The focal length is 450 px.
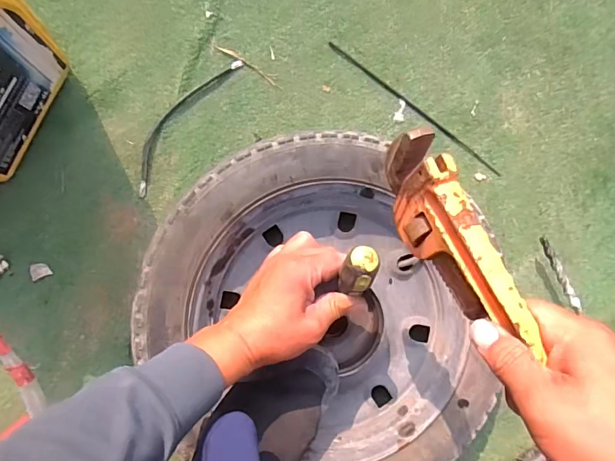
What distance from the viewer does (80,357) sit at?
545mm

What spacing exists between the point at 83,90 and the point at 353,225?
36.2 centimetres

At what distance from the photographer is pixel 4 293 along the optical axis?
52.5cm

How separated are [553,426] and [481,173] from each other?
45.5 centimetres

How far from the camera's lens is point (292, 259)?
16.20 inches

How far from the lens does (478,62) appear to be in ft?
2.06

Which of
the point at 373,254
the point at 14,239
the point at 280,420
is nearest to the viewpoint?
the point at 373,254

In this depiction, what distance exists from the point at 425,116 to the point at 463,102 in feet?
0.20

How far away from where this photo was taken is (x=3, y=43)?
39.9 cm

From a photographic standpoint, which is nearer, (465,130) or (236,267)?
(236,267)

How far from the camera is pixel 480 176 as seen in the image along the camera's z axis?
62.9cm

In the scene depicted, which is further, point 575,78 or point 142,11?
point 575,78

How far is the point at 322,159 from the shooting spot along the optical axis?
497mm

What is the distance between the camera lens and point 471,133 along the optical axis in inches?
24.64

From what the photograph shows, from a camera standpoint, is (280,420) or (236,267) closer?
(280,420)

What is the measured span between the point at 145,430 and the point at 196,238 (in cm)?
21.8

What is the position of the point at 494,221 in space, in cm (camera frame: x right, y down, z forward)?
(26.3, -1.2, 63.0)

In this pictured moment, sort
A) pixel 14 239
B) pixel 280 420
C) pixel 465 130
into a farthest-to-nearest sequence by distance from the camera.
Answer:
pixel 465 130 → pixel 14 239 → pixel 280 420

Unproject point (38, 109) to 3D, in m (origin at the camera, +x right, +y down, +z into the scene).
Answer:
(-0.301, -0.135, 0.502)

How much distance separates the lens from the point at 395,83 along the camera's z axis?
60.6 centimetres

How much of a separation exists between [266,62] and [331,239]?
24.1cm

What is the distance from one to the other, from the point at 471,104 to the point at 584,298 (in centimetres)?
32.4

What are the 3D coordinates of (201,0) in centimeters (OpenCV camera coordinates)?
(-13.1, -28.5, 55.8)
